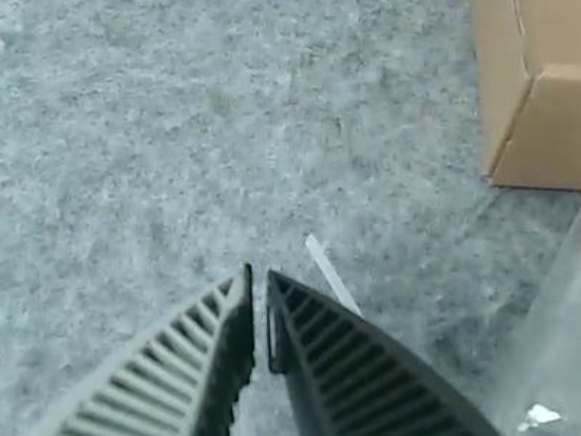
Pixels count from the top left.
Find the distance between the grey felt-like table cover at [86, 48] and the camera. 8.9 inches
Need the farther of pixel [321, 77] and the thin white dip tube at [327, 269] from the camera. Pixel [321, 77]
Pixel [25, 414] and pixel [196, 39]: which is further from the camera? Pixel [196, 39]
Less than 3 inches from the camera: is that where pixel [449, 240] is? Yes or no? No
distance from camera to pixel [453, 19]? 8.7 inches
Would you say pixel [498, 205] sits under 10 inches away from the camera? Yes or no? Yes
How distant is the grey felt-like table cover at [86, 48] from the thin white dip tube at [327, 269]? 4.6 inches
